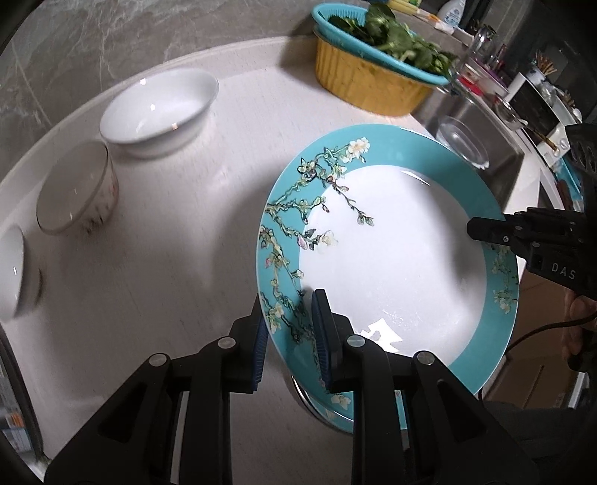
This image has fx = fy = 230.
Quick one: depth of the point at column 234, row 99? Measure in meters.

about 0.338 meters

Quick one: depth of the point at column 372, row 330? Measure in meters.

about 0.135 meters

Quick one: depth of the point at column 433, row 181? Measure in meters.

about 0.177 meters

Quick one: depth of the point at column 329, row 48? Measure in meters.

about 0.303 meters

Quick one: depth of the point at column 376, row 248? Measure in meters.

about 0.157 meters

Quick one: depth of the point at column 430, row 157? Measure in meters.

about 0.166 meters

